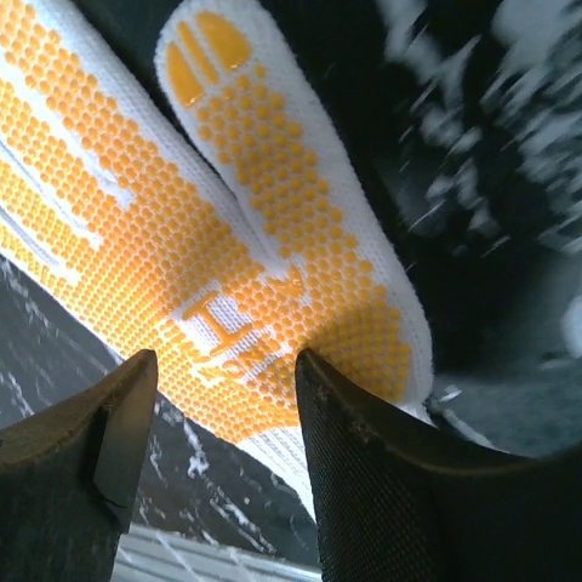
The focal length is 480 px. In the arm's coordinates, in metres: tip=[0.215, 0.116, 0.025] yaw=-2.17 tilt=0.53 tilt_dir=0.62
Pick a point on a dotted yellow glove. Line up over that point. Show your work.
Dotted yellow glove: pixel (189, 267)
Spot straight below the gripper: (233, 350)
Offset right in the picture ≈ -0.015 m
Offset up in the picture ≈ 0.027 m
Picture right, in the arm's axes = (cos(yaw), sin(yaw)) = (cos(-2.17), sin(-2.17)) = (-0.564, -0.826)
Picture up, in the arm's axes = (-sin(yaw), cos(yaw)) = (0.826, -0.564)
Move = offset right × picture right + offset up × picture up = -0.015 × (-0.564, -0.826) + 0.027 × (0.826, -0.564) = (0.031, -0.003) m
New position = tip + move = (0.215, 0.116) + (0.031, -0.003) = (0.246, 0.113) m
Distance to move = √(0.031² + (-0.003)²) = 0.031 m
Lined up to begin with (within 0.02 m)? 0.031 ≥ 0.02, so no
